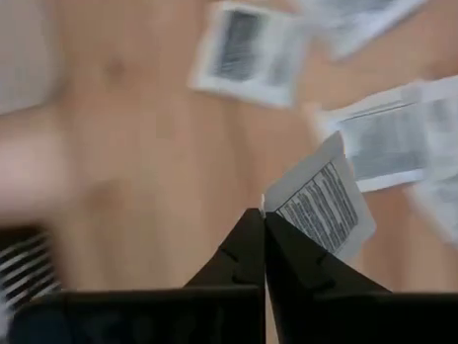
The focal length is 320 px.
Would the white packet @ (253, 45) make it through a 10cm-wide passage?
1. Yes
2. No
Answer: 1
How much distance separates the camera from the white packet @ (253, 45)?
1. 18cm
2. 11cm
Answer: 1
